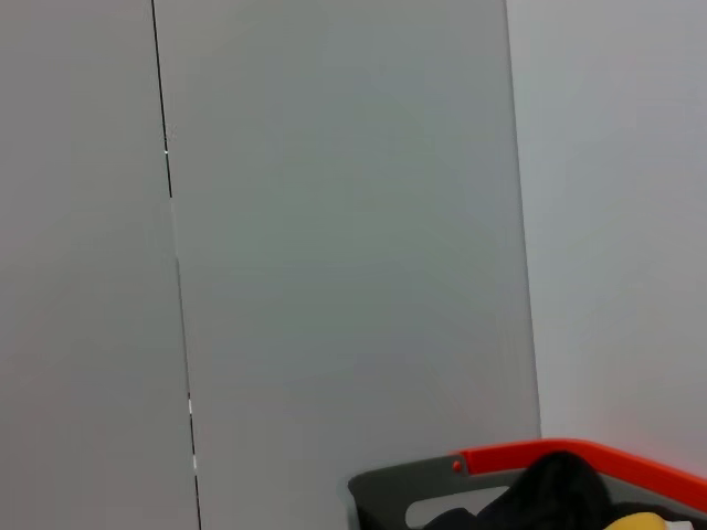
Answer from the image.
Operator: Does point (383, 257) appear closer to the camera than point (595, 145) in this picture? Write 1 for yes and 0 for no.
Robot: 0
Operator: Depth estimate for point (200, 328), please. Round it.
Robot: 66cm
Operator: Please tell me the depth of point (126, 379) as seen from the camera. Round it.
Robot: 65cm
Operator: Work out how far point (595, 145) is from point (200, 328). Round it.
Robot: 41cm
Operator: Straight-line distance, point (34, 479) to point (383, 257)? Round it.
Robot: 40cm
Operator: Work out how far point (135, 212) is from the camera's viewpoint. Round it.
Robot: 65cm
